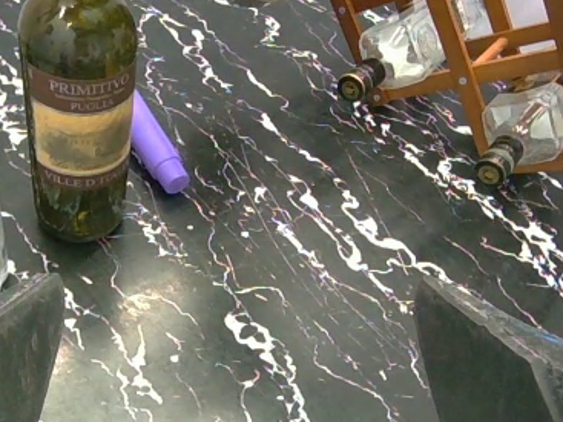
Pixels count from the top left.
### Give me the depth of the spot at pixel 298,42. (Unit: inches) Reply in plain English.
Seen from the camera, the spot at pixel 298,42 lies at a depth of 29.7in.

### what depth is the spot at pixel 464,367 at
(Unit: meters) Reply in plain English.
In camera coordinates, the spot at pixel 464,367 has a depth of 0.120m.

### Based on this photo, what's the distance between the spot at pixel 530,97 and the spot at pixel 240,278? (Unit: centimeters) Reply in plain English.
The actual distance between the spot at pixel 530,97 and the spot at pixel 240,278 is close to 33.6cm.

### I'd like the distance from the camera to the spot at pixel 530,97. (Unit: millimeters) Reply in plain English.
In camera coordinates, the spot at pixel 530,97 has a depth of 597mm.

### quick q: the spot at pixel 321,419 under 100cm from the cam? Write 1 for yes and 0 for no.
1

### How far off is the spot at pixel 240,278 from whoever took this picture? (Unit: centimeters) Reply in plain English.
Looking through the camera, the spot at pixel 240,278 is about 50.3cm away.

